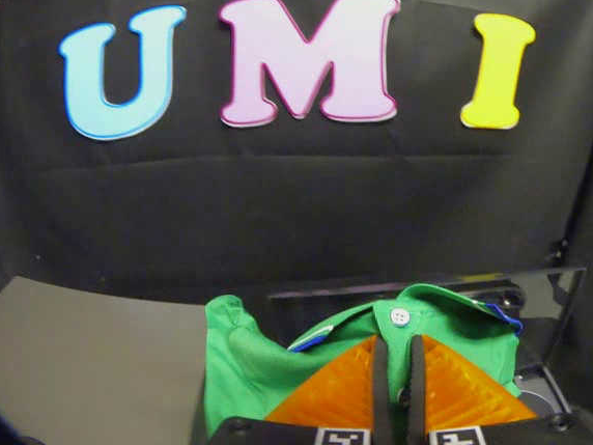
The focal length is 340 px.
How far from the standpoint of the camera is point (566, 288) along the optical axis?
319mm

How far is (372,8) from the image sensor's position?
53.8 cm

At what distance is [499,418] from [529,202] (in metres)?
0.837

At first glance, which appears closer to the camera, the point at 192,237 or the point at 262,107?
the point at 262,107

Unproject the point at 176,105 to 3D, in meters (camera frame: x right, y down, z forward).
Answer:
(-0.268, -0.266, 0.648)

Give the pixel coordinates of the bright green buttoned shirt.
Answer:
[250,364]

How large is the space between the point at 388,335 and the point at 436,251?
0.707 meters

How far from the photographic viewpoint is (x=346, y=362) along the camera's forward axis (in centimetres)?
12.0

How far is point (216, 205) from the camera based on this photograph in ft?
2.449

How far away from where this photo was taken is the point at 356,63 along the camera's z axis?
23.48 inches

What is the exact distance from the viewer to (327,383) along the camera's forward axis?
0.106 metres

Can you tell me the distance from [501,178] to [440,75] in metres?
0.320

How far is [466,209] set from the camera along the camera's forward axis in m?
0.723

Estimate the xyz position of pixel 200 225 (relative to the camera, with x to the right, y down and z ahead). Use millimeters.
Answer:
(-225, 11, 769)

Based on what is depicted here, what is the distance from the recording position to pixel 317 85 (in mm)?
622

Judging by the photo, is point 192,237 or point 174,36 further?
point 192,237

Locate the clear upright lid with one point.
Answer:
[551,302]

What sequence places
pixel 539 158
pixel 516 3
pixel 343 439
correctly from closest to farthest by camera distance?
pixel 343 439
pixel 516 3
pixel 539 158

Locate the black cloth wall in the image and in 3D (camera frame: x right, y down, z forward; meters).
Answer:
[374,209], at (0.171, -0.034, 0.734)

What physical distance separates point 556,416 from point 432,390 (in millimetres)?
43
